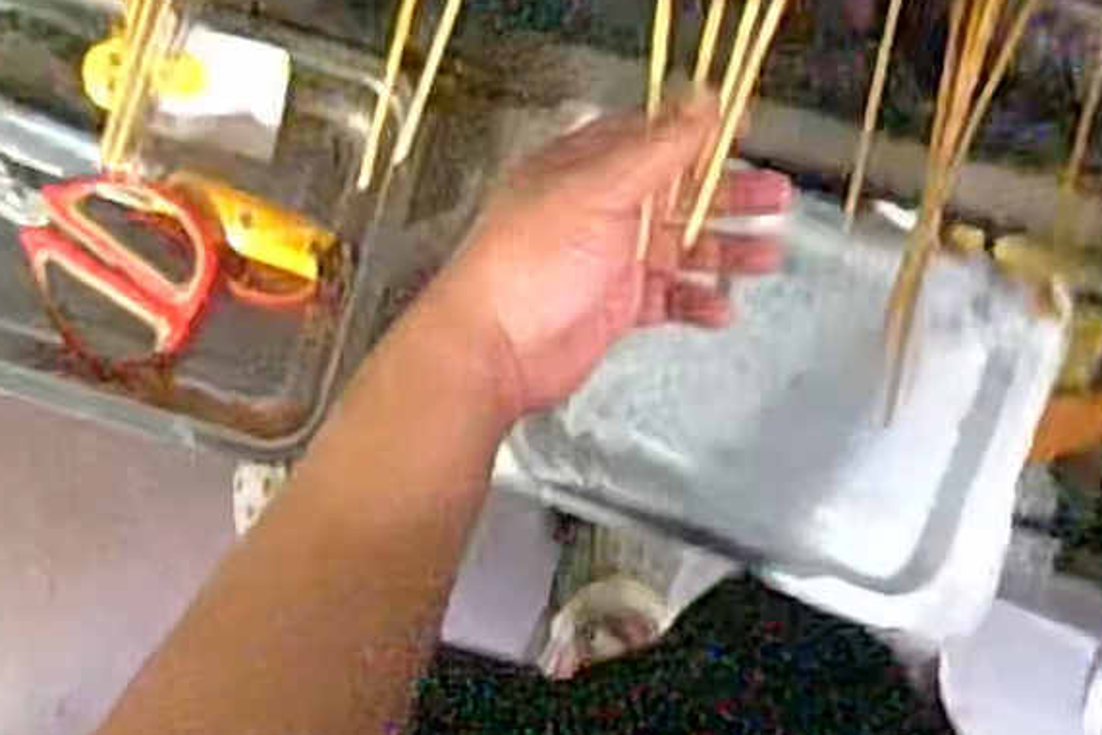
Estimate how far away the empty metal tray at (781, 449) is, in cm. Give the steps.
Opposite edges: (510, 434), (984, 615)
Actual size: about 25.9 cm
Size in pixels = sqrt((984 - 510)^2 + (615 - 434)^2) = 507 px
Focal length: about 1440 px
Distance = focal length * actual size / size in pixels = 1440 * 25.9 / 507 = 73.6 cm
